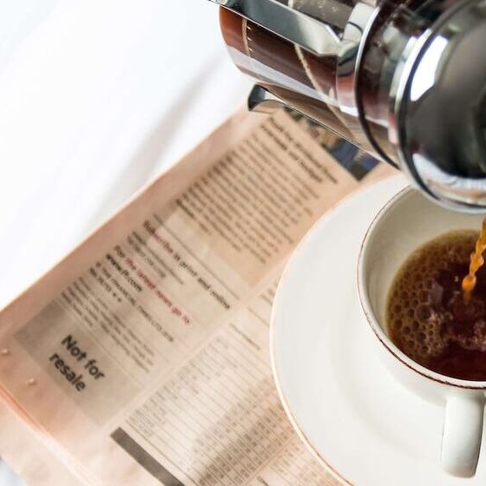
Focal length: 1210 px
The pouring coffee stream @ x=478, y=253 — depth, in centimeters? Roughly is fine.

53cm.

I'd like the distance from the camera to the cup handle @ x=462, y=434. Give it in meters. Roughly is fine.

0.48m.

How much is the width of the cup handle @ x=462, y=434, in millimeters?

16mm.

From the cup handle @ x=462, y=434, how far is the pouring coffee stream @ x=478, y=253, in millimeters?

91mm.

